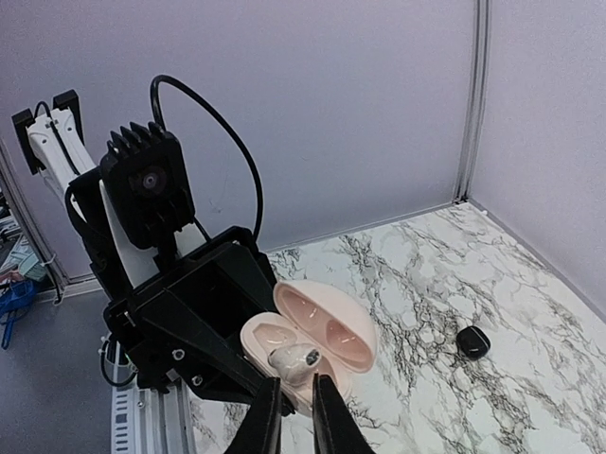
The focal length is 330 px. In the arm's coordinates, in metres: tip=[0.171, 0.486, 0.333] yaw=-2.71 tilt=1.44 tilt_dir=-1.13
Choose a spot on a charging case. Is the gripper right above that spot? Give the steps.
Charging case: pixel (320, 316)
Going straight down, the gripper lands at: (300, 405)
Gap right in the image ~ 0.008 m
Gap up in the image ~ 0.028 m
Image right, in the arm's axes = (cos(yaw), sin(yaw)) = (cos(-2.71), sin(-2.71)) = (-0.908, -0.418)
Image up, in the arm's axes = (-sin(yaw), cos(yaw)) = (0.418, -0.908)
Move = gap right * image right + gap up * image up = 0.008 * (-0.908, -0.418) + 0.028 * (0.418, -0.908) = (0.004, -0.029) m
New position = tip + move = (0.171, 0.486) + (0.004, -0.029) = (0.175, 0.457) m
Length of the move = sqrt(0.004**2 + (-0.029)**2) = 0.029 m
Lined up (within 0.02 m)? 0.029 >= 0.02, so no
